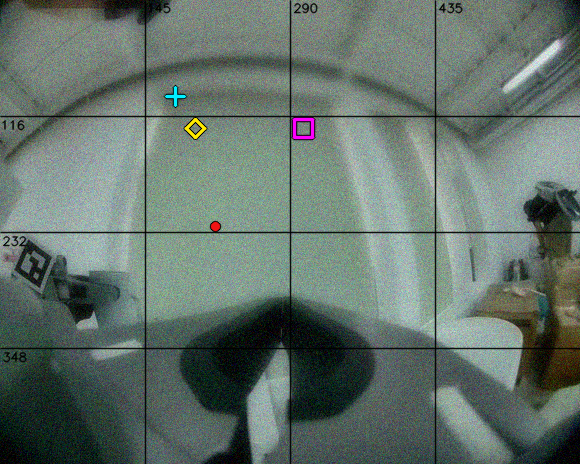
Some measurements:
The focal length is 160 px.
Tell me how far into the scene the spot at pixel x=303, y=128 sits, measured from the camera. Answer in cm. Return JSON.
{"answer_cm": 111.6}

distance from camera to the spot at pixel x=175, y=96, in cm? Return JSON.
{"answer_cm": 91.3}

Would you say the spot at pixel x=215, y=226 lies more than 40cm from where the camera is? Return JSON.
{"answer": true}

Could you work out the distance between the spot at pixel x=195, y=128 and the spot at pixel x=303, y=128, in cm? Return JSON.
{"answer_cm": 83.5}

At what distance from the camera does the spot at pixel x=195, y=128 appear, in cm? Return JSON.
{"answer_cm": 92.6}

